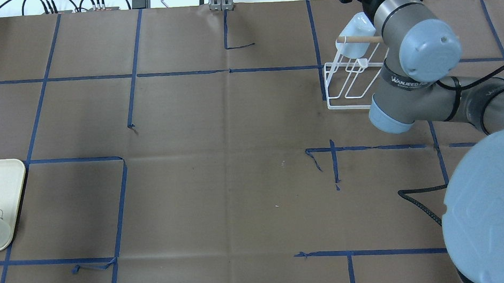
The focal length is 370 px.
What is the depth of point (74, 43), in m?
1.050
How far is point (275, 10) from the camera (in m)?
1.055
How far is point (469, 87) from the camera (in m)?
0.576
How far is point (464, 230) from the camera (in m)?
0.286
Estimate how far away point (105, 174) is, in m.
0.880
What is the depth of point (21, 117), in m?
0.960
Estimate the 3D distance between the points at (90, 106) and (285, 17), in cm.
58.4
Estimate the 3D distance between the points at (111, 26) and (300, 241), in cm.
78.9
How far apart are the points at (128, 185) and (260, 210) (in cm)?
30.8
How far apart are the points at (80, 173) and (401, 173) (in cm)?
74.0
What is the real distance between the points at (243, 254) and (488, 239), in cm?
56.2
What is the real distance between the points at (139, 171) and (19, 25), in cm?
61.6
